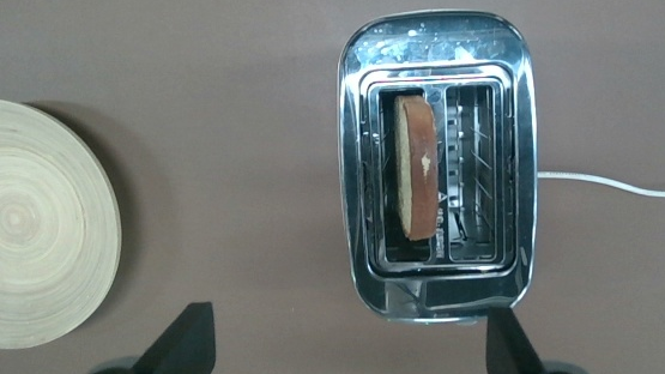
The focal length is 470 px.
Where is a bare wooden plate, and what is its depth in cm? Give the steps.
Pixel: (47, 225)
Edges: (61, 124), (61, 337)
Apparent size = 337 - 124 = 213 px
Physical size ≈ 26.4 cm
Distance = focal length · physical size / apparent size = 470 · 26.4 / 213 = 58.3 cm
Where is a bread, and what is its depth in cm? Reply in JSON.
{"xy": [417, 167], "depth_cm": 31.5}
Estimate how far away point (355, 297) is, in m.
0.57
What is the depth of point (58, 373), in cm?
60.4
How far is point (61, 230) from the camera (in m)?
0.55
